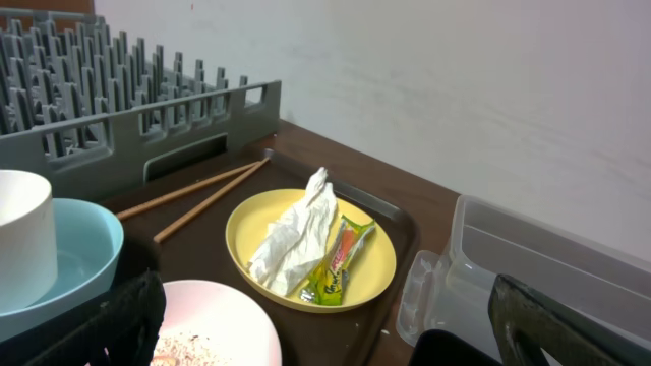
how far do I still have to push forward to be even with the light blue bowl at (86, 225)
Roughly is fine.
Answer: approx. 17 cm
Say how far the tool tip is from the yellow plate at (260, 209). Roughly is fine.
Answer: approx. 31 cm
Exercise: find the lateral displacement from the fingertips to the light blue bowl at (86, 225). Roughly is fine.
Answer: 20 cm left
